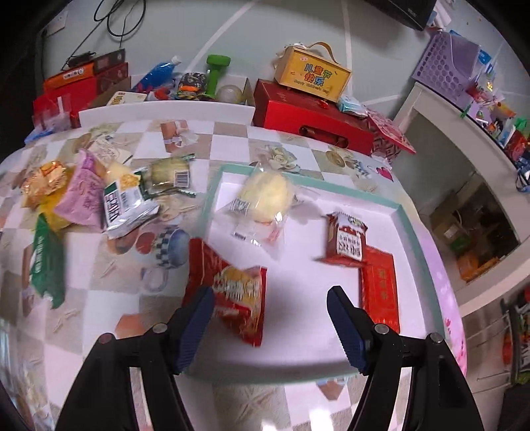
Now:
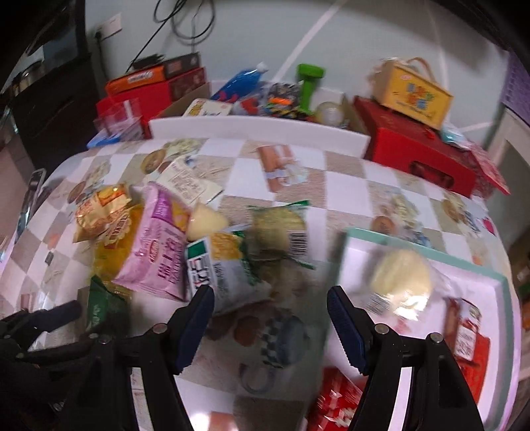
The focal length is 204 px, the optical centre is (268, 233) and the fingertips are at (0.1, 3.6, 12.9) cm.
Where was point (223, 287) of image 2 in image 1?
[126, 206]
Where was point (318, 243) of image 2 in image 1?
[201, 181]
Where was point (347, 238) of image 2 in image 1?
[221, 173]
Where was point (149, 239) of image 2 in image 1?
[79, 180]
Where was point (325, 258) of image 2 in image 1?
[206, 190]
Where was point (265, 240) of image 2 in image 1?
[158, 178]
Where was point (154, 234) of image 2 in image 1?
[82, 178]
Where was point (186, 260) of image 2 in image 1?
[103, 197]
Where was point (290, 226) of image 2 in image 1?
[177, 168]
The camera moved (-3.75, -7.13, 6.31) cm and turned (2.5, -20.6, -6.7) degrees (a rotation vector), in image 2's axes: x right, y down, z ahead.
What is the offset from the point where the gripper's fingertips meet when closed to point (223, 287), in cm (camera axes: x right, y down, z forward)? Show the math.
In image 1: (126, 206)
Lens distortion: too large to triangulate
Depth by eye ≈ 14.2 cm
Right of the camera ≈ -3.3 cm
Down from the camera ≈ 3.9 cm
Offset = (right, down, depth) - fingertips = (-3.3, 3.9, 14.2) - (0.1, 3.6, 12.9) = (-3.4, 0.3, 1.3) cm
Would the fingertips close on that exact spot? maybe
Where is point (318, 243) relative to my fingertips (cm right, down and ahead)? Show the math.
In image 1: (201, 181)
Lens distortion: too large to triangulate
Depth by eye ≈ 20.6 cm
Right of the camera = (x - centre x) * depth / focal length = (318 - 268) * 20.6 / 204 = 5.0 cm
Down from the camera = (y - centre y) * depth / focal length = (243 - 233) * 20.6 / 204 = 1.0 cm
Offset = (right, down, depth) - fingertips = (5.0, 1.0, 20.6) - (0.1, 3.6, 12.9) = (4.9, -2.6, 7.7) cm
Would the fingertips close on that exact spot? no
